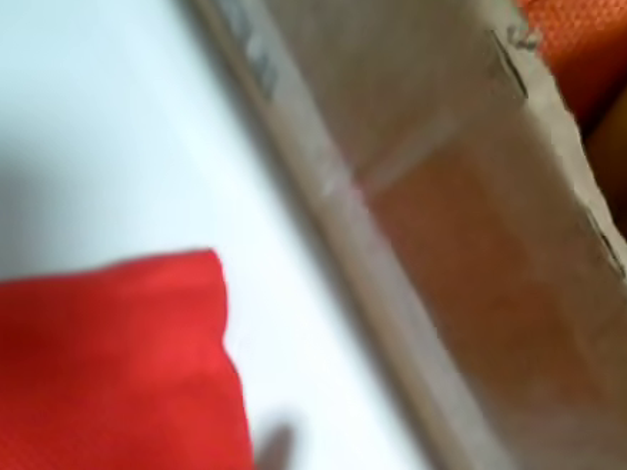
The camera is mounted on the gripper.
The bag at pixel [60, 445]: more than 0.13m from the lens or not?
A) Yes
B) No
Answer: B)
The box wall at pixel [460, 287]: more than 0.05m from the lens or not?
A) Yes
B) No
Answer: A)
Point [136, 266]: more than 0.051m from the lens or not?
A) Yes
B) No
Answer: A)
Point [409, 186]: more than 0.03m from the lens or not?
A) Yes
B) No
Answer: A)
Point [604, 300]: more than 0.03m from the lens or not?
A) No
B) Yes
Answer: B)
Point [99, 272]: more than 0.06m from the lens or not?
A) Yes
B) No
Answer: A)
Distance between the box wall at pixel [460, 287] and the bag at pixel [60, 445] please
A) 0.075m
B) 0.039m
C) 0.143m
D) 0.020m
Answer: A)
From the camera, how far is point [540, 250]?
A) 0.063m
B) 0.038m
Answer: A)
